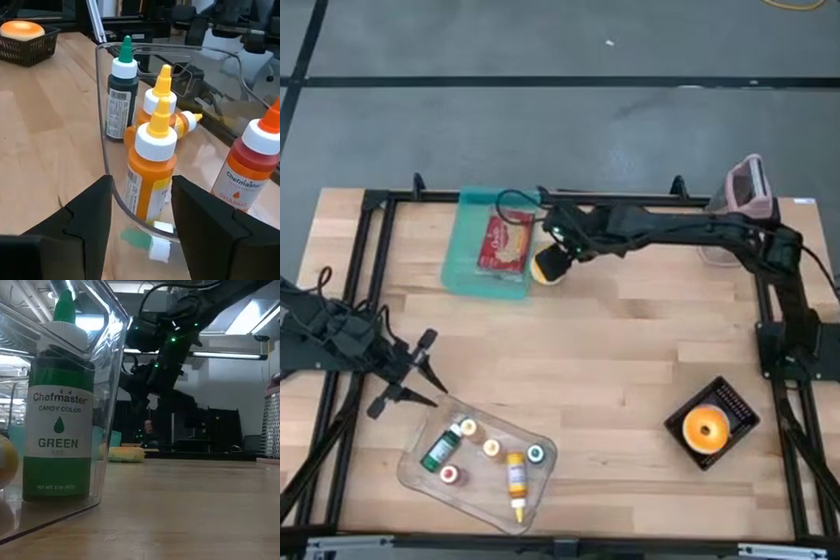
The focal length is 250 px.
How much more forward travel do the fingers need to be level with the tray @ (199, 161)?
Measured along the approach axis, the fingertips are short of the tray @ (199, 161) by 18.6 cm.
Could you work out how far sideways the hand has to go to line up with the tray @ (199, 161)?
Compared with the fingertips, the tray @ (199, 161) sits off to the side by 9.0 cm right.
